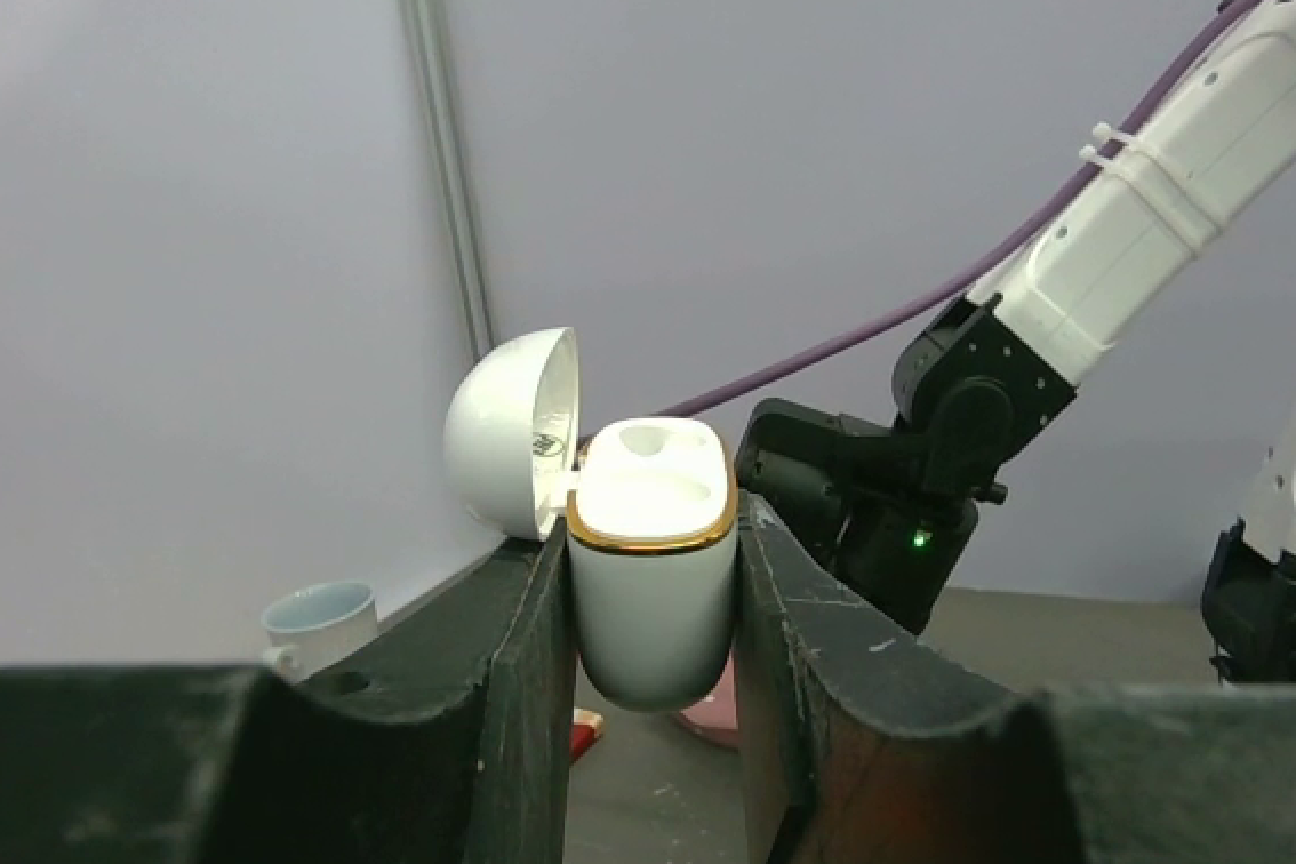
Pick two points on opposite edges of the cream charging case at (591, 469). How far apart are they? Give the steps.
Actual size ≈ 5.2 cm
Endpoints: (504, 346), (726, 659)
Size in pixels = √((726 − 504)² + (659 − 346)²) = 384 px
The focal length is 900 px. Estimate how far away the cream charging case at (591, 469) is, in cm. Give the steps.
Distance from the camera = focal length × actual size ÷ size in pixels = 900 × 5.2 ÷ 384 = 12.2 cm
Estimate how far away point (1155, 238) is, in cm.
38.1
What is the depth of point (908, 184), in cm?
76.7
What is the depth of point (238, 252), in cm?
78.1
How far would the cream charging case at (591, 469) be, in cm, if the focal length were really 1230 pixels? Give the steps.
Distance from the camera = focal length × actual size ÷ size in pixels = 1230 × 5.2 ÷ 384 = 16.7 cm
